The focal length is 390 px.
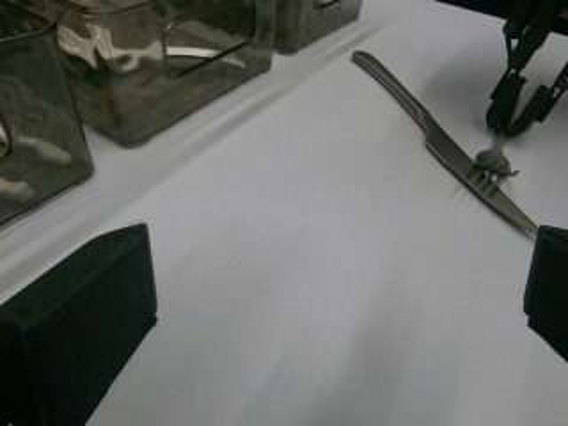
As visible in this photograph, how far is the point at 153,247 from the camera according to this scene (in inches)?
7.21

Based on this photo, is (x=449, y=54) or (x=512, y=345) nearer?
(x=512, y=345)

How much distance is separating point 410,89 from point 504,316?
20.9cm

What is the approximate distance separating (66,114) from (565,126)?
0.349 m

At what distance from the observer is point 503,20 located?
0.468 m

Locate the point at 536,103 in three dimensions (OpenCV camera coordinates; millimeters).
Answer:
(179, -77, 261)

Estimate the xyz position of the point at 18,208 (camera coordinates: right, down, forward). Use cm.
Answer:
(-12.3, -0.2, 18.5)

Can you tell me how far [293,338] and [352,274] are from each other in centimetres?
4.3

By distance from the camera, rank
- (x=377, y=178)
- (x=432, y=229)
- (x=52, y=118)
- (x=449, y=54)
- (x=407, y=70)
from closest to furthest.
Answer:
(x=52, y=118) → (x=432, y=229) → (x=377, y=178) → (x=407, y=70) → (x=449, y=54)

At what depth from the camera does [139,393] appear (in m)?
0.139

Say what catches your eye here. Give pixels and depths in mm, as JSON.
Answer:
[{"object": "fork", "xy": [492, 160], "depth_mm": 249}]

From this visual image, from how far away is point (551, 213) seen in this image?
22.4 cm

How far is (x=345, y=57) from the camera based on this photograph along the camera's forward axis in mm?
347

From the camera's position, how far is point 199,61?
0.824 feet

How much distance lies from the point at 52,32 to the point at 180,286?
4.63 inches

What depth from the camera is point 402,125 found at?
0.277m

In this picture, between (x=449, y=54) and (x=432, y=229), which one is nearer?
(x=432, y=229)

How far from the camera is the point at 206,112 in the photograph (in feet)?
0.869
